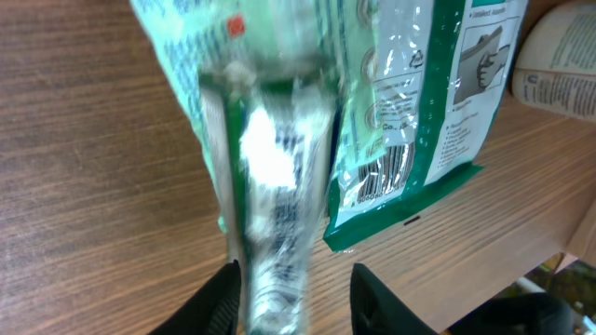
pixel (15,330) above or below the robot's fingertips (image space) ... below
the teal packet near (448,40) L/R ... right
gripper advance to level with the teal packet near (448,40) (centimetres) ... 9.3
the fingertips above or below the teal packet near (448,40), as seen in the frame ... below
